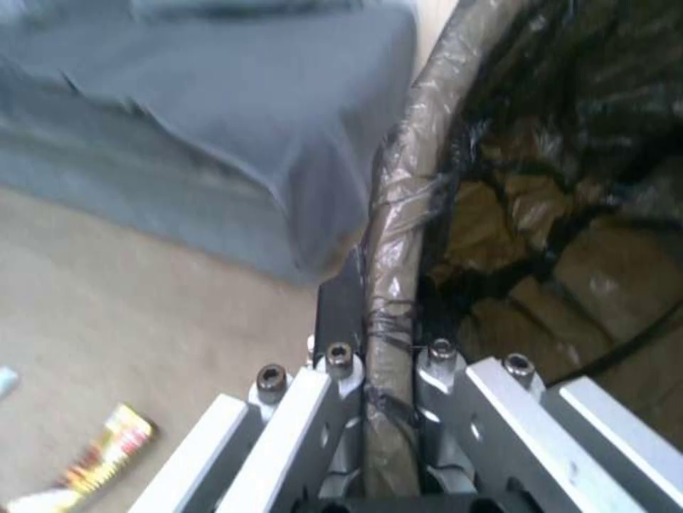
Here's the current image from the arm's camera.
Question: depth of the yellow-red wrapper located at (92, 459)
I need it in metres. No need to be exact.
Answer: 0.49 m

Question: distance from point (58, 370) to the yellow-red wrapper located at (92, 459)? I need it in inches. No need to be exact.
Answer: 8 in

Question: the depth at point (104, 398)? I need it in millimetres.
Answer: 573 mm

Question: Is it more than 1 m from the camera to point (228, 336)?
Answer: no

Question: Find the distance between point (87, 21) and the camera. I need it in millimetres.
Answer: 1044 mm

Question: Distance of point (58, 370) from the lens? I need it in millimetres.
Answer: 611 mm

